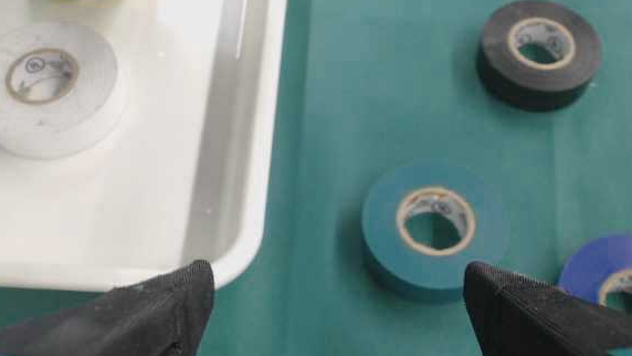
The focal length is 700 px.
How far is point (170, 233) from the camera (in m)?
0.34
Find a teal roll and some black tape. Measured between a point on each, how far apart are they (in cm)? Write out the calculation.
Teal roll: pixel (422, 272), depth ≈ 31.9 cm
Black tape: pixel (527, 84), depth ≈ 37.3 cm
Offset in the image plane ≈ 11.6 cm
Depth offset = 37.3 - 31.9 = 5.4 cm
Distance = sqrt(offset in the image plane^2 + depth offset^2) = sqrt(11.6^2 + 5.4^2) = 12.8 cm
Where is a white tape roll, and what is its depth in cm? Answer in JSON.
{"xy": [56, 77], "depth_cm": 36.9}
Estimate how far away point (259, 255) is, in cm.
34.1
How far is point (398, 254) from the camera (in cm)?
32.4
